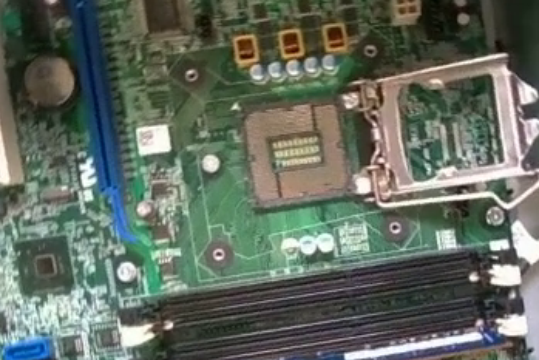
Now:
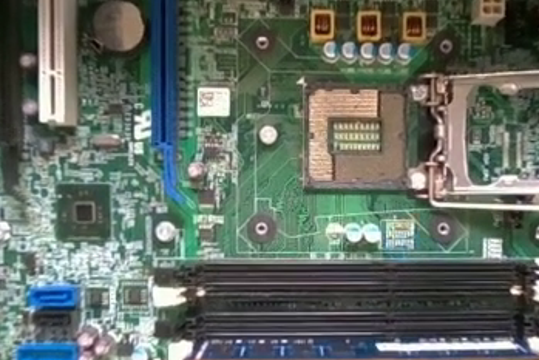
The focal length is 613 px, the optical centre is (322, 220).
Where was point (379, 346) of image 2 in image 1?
[346, 356]
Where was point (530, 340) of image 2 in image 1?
[496, 322]
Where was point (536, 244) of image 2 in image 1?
[488, 229]
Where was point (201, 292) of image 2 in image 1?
[169, 325]
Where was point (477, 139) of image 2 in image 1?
[415, 136]
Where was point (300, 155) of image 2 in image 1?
[245, 178]
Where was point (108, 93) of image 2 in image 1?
[51, 147]
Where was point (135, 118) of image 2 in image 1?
[80, 167]
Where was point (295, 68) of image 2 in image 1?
[228, 95]
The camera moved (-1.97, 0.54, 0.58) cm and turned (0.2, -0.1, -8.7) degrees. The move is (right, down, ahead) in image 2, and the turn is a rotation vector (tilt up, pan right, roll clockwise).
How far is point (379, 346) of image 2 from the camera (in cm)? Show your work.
In image 1: (346, 356)
Lens distortion: small
Without the rotation = (346, 356) rotated by (-0.2, 0.1, 8.7) degrees = (326, 360)
Disparity in x = 326 - 379 = -53 px
Pixels from centre = 326 - 322 = 4 px
Depth = (focal length * move right - pixels from centre * move ahead) / disparity = (613 * (-1.97) - 4 * 0.58) / (-53) = (-1207.61 - 2.32) / (-53) = -1209.93 / (-53) = 22.8 cm
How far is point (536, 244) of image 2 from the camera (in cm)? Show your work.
In image 1: (488, 229)
Lens distortion: small
Without the rotation = (488, 229) rotated by (-0.2, 0.1, 8.7) degrees = (486, 256)
Disparity in x = 486 - 536 = -50 px
Pixels from centre = 486 - 322 = 164 px
Depth = (focal length * move right - pixels from centre * move ahead) / disparity = (613 * (-1.97) - 164 * 0.58) / (-50) = (-1207.61 - 95.12) / (-50) = -1302.73 / (-50) = 26.1 cm
